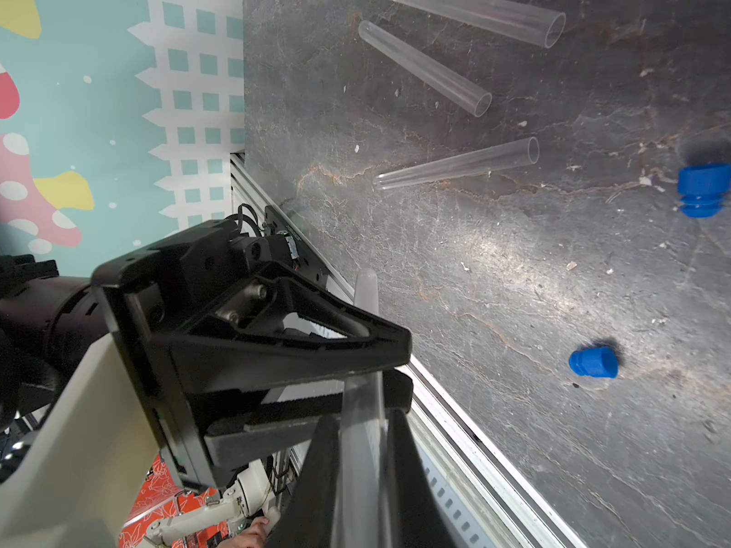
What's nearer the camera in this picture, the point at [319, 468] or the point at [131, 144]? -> The point at [319, 468]
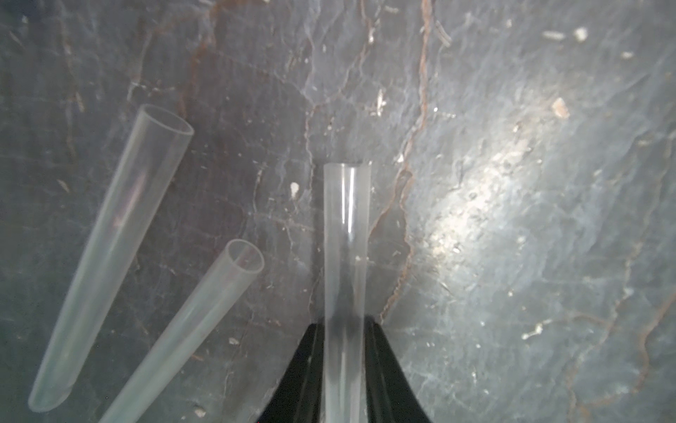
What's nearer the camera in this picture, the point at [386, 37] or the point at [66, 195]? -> The point at [386, 37]
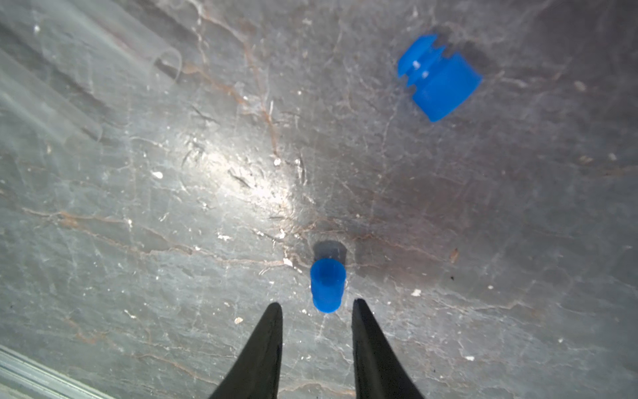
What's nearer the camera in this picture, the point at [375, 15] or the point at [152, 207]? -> The point at [375, 15]
